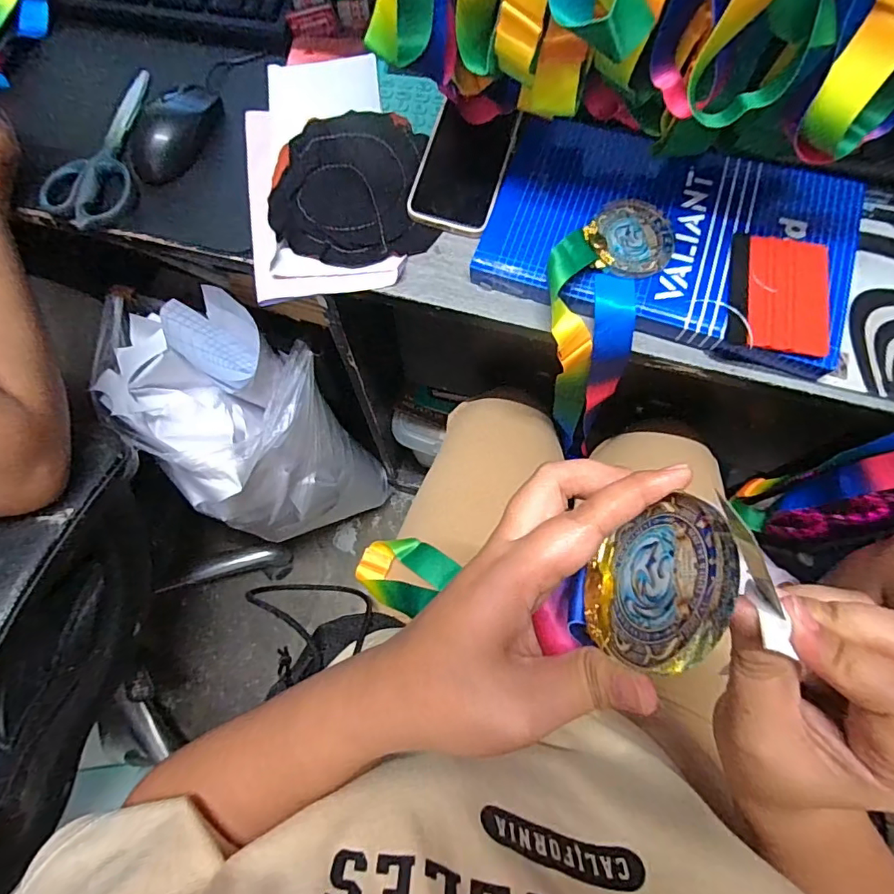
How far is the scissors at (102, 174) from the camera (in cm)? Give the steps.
Edges: (150, 78), (38, 206)
True size parallel to the image plane ~ 16.1 cm
Size in pixels = sqrt((150 - 38)**2 + (206 - 78)**2) = 170 px
Focal length ~ 520 px
Distance from the camera = focal length * true size / size in pixels = 520 * 16.1 / 170 = 49.2 cm
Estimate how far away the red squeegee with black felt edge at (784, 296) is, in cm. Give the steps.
Edges: (778, 237), (778, 353)
True size parallel to the image plane ~ 8.9 cm
Size in pixels = 353 - 237 = 116 px
Distance from the camera = focal length * true size / size in pixels = 520 * 8.9 / 116 = 39.9 cm
